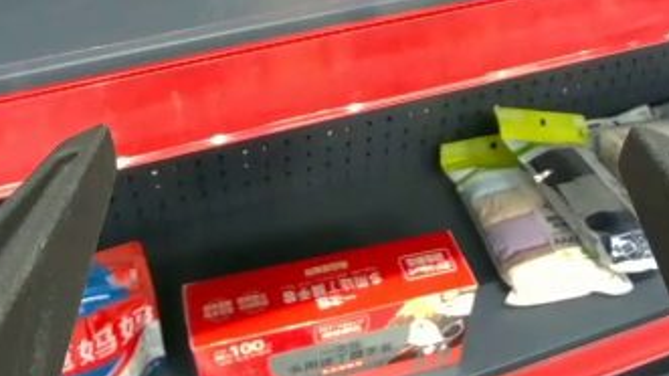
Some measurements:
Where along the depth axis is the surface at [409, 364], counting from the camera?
59.3 cm
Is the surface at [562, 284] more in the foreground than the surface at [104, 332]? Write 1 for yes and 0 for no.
0
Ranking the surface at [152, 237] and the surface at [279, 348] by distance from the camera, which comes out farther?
The surface at [152, 237]
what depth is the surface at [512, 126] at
74.2 cm
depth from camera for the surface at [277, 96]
28.5 cm
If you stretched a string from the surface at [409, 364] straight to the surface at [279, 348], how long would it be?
13.4 cm
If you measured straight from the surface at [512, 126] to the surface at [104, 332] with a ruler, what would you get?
47.8 cm
